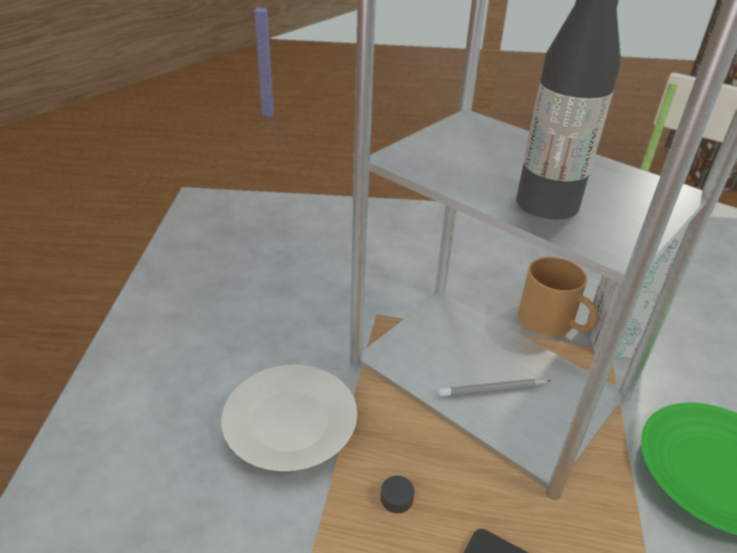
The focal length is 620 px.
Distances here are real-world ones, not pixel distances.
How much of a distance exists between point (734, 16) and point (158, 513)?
659 millimetres

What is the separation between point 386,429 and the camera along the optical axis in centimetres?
74.5

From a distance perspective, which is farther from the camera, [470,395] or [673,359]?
[673,359]

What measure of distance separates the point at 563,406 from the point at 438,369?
6.40 inches

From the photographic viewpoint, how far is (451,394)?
775 mm

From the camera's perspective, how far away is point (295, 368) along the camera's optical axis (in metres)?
0.80

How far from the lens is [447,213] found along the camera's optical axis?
0.85 metres

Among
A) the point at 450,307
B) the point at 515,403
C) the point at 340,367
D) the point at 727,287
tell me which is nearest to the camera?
the point at 515,403

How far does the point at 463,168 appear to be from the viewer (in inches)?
25.21

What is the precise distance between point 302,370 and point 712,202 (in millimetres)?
503

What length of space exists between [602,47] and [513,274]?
1.816 ft

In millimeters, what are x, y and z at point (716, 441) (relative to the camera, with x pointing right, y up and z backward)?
(418, -199, -742)

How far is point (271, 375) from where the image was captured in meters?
0.79

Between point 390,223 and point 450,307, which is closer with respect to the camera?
point 450,307

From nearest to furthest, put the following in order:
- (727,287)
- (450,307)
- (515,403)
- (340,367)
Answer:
1. (515,403)
2. (340,367)
3. (450,307)
4. (727,287)

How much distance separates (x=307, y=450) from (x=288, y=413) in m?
0.06

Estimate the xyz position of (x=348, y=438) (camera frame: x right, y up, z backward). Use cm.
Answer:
(-2.3, -18.6, -71.1)

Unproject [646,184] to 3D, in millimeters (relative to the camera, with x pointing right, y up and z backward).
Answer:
(282, 93, -626)

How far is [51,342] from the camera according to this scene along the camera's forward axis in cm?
214.3

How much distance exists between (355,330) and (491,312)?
0.797 feet

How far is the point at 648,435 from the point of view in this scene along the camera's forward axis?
72.9 centimetres

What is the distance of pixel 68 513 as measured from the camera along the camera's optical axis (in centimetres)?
64.4

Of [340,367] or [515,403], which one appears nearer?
[515,403]
